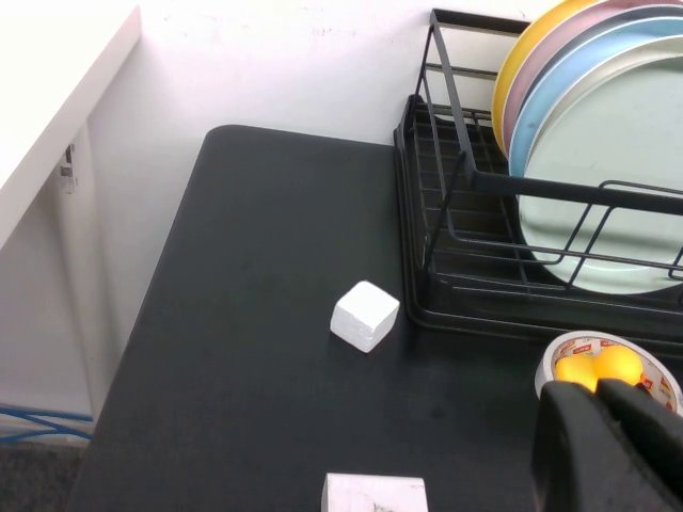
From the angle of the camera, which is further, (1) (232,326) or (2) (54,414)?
(2) (54,414)

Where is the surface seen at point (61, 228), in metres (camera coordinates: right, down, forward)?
(-0.339, -0.044, 0.796)

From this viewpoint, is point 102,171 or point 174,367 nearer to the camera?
point 174,367

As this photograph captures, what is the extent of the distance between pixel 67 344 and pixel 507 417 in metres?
0.794

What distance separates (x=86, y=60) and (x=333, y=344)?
1.190ft

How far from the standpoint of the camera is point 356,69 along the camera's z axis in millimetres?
703

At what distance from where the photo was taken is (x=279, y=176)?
632 mm

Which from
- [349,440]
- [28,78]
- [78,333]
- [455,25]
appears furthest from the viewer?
[78,333]

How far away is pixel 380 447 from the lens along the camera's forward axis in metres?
0.401

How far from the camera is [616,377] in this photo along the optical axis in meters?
0.432

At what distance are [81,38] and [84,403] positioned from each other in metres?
0.700

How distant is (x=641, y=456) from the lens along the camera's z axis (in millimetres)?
91

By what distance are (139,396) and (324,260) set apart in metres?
0.193

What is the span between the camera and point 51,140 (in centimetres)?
52.9

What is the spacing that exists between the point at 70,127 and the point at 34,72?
0.212ft

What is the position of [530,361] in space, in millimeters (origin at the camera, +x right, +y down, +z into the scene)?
(142, 71, 475)

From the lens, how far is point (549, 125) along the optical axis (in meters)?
0.487

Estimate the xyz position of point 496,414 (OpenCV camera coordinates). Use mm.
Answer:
(106, 100, 433)

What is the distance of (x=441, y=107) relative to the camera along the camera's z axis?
0.732 m

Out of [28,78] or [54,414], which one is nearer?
[28,78]

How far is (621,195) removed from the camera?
41.0cm

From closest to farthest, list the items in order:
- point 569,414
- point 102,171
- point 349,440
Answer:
point 569,414 < point 349,440 < point 102,171

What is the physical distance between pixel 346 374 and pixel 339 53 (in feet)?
1.285
